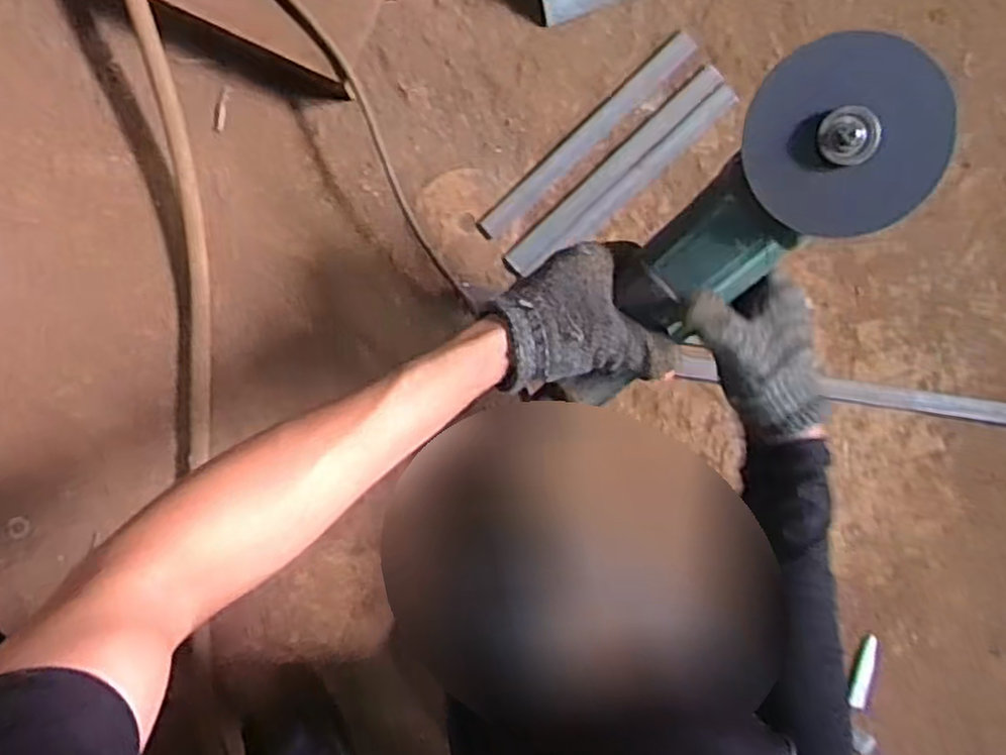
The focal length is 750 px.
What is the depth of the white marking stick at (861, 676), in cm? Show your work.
Edges: (872, 633), (853, 709)
Physical size: about 7.5 cm
Size in pixels = sqrt((872 - 853)^2 + (709 - 633)^2) = 78 px
Distance = focal length * physical size / size in pixels = 750 * 7.5 / 78 = 72.1 cm
